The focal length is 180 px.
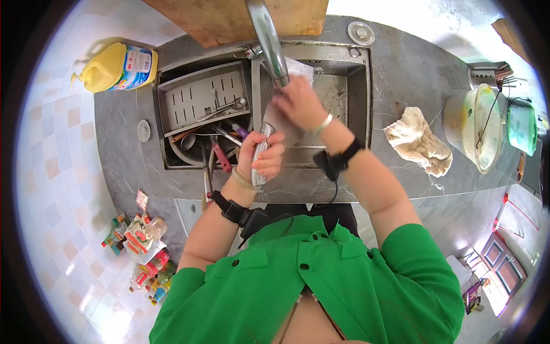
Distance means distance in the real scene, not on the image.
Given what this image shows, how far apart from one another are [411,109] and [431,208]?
6.254 feet

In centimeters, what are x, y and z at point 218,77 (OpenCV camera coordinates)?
(-25.0, -35.7, 54.8)

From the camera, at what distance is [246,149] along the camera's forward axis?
1.036 feet

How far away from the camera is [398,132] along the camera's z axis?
0.423m

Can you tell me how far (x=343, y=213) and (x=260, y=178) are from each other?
412mm

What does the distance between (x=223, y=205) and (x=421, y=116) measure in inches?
23.47

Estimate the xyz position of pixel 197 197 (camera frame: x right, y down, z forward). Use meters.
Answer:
(-0.329, 0.086, 0.596)

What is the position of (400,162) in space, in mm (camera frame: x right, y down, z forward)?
(382, -40, 497)

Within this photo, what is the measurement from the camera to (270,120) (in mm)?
345

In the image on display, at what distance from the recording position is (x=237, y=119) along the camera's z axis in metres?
0.795

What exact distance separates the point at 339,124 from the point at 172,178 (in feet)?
1.977

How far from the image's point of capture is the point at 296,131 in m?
0.363

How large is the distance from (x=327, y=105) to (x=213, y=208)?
569mm

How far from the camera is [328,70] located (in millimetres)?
624

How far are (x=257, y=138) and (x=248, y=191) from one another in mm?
105

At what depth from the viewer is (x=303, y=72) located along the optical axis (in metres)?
0.380

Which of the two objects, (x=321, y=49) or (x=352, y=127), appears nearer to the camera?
(x=321, y=49)

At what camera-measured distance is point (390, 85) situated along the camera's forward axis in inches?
16.27

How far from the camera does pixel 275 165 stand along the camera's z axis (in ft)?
1.015
